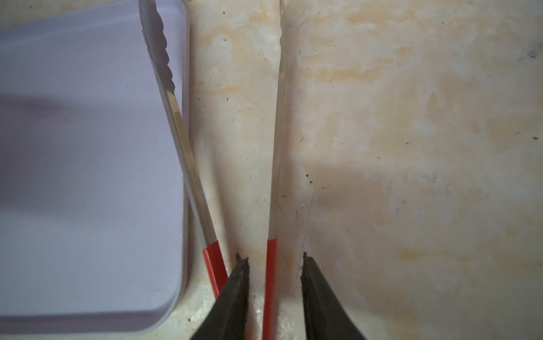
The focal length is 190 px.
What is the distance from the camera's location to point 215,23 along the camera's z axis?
0.182m

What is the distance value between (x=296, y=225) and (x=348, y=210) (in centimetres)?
3.9

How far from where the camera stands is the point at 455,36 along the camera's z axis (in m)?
0.149

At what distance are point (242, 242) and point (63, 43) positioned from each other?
0.274 meters

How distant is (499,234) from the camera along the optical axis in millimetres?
121

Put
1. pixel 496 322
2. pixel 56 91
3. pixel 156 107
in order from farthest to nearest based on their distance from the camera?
pixel 56 91 > pixel 156 107 > pixel 496 322

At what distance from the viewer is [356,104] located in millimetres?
150

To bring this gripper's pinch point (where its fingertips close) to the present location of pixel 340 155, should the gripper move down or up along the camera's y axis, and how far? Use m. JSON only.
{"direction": "up", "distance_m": 0.058}

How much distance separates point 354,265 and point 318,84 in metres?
0.131

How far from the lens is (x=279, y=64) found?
165 mm

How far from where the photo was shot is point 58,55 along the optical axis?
199 mm

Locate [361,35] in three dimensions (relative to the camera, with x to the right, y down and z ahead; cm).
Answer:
(7.2, -10.3, 16.0)

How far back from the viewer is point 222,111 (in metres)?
0.164

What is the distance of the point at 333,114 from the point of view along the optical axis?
0.495 feet

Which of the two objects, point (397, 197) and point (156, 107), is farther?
point (156, 107)

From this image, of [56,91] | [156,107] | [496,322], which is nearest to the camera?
[496,322]

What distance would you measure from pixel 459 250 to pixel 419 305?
4.2 centimetres

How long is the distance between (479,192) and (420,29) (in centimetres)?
12.5

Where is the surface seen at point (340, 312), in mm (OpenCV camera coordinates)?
(21, 43, 60)

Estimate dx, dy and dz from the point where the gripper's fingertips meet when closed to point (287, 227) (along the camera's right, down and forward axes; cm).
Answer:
(1.0, -0.8, 4.6)

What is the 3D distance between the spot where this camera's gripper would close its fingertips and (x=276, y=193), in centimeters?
6.0

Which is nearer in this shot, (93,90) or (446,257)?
(446,257)

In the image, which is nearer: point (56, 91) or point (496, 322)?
point (496, 322)

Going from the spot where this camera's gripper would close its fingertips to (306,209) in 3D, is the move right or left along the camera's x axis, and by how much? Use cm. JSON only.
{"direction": "right", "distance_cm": 2.4}

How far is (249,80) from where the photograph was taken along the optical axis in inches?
6.55

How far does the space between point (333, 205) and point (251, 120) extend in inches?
3.56

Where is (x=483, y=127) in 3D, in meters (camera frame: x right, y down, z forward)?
(0.148, -0.025, 0.134)
